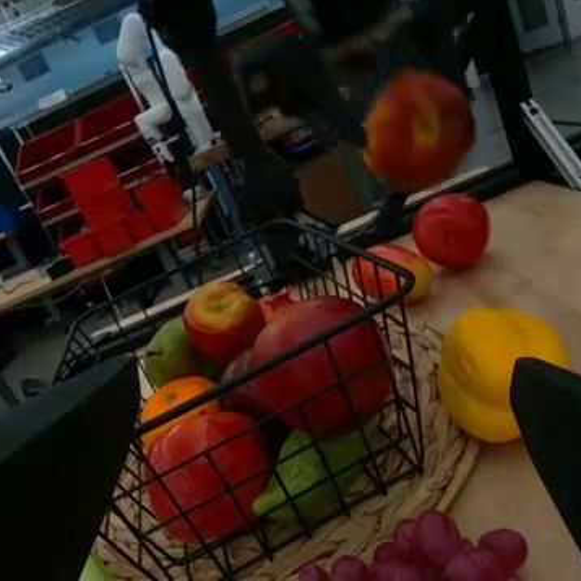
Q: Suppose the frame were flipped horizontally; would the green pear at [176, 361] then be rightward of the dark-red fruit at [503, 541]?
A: yes
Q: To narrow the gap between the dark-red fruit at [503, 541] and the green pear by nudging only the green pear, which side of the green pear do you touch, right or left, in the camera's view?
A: left
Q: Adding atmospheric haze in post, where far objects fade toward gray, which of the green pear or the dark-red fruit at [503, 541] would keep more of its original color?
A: the dark-red fruit
